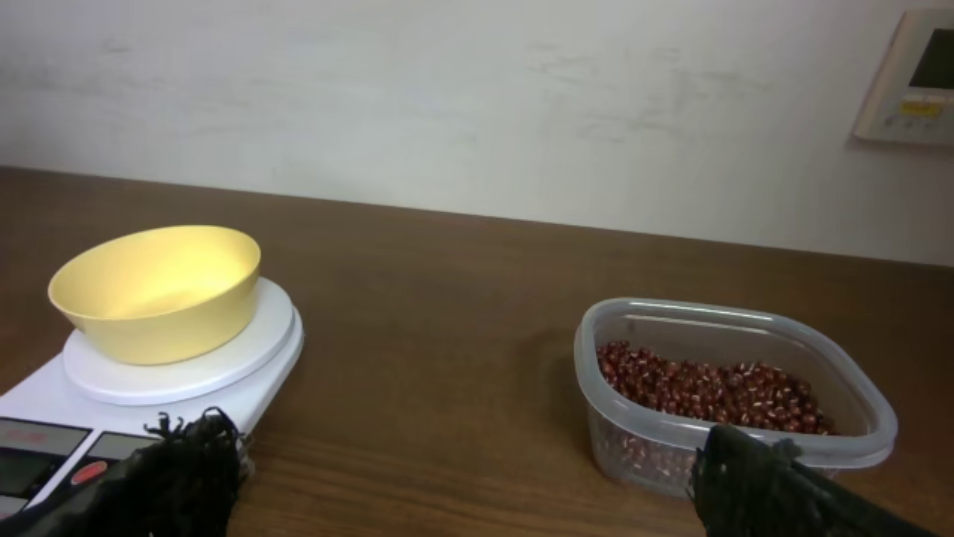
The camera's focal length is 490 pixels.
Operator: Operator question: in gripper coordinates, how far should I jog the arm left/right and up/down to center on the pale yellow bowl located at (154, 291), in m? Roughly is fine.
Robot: 0.24 m to the left, 0.09 m down
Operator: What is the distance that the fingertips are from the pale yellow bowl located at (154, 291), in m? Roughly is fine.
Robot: 0.36 m
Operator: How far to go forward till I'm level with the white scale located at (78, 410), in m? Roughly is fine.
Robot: 0.15 m
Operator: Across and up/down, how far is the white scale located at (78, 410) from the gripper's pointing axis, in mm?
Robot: 237 mm to the left, 126 mm down
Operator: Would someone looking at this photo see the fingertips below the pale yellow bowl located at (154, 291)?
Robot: yes
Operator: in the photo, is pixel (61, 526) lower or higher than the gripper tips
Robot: lower
